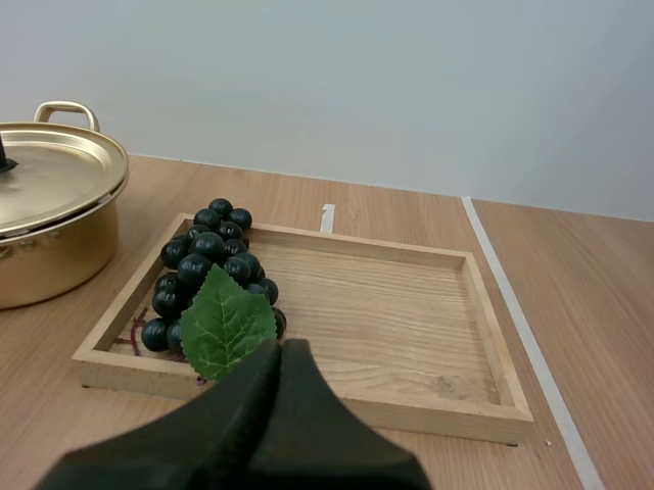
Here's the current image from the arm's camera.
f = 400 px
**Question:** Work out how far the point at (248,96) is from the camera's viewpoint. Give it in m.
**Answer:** That's 0.434 m.

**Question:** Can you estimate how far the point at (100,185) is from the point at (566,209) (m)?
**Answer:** That's roughly 0.502 m.

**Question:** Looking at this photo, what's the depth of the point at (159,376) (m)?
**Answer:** 0.222 m from the camera.

